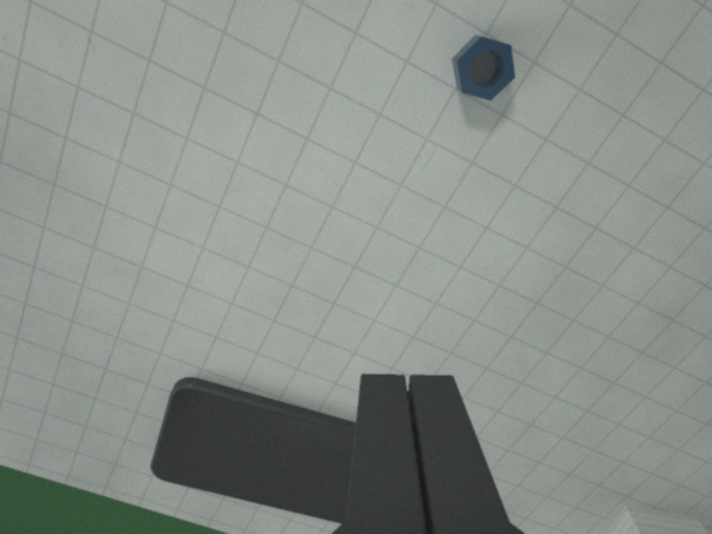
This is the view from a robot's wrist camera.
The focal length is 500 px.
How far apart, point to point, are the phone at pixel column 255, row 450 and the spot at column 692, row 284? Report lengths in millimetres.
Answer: Around 227 millimetres.
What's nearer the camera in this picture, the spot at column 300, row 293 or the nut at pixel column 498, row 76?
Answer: The nut at pixel column 498, row 76.
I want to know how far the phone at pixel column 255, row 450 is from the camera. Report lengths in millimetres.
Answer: Around 262 millimetres.
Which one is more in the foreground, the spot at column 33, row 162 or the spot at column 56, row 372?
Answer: The spot at column 33, row 162.
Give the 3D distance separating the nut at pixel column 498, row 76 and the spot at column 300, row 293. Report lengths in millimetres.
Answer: Around 122 millimetres.
